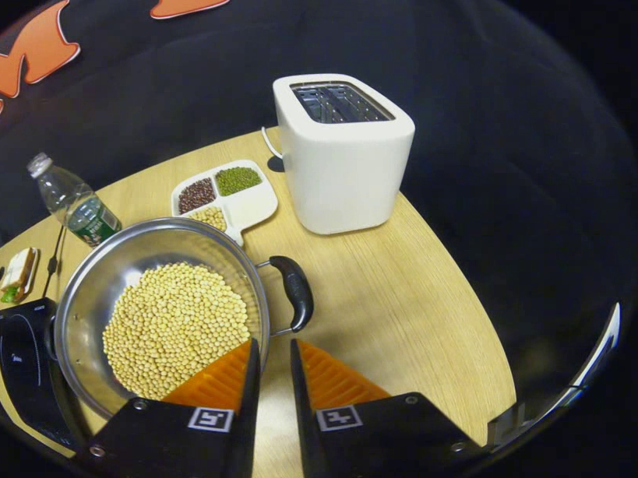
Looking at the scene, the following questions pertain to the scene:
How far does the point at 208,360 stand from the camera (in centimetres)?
21.2

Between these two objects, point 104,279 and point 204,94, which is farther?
point 204,94

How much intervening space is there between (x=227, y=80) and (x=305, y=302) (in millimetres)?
503

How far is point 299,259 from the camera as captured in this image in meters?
0.29

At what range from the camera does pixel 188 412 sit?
5.6 cm

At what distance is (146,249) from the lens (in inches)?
10.05

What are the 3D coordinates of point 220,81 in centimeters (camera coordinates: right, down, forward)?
(-18.5, -37.4, 38.8)

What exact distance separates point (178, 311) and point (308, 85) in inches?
14.88

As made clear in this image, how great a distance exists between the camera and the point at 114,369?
0.599 ft

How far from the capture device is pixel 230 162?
40.9 centimetres

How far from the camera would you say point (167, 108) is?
0.39 meters

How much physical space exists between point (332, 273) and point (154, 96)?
0.52 m

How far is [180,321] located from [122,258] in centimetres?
12.0

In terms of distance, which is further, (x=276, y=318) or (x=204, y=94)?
(x=204, y=94)

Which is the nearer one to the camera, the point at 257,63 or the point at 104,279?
the point at 104,279

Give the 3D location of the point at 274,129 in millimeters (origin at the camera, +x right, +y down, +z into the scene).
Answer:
(-89, -274, 495)

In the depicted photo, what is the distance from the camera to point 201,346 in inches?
8.72

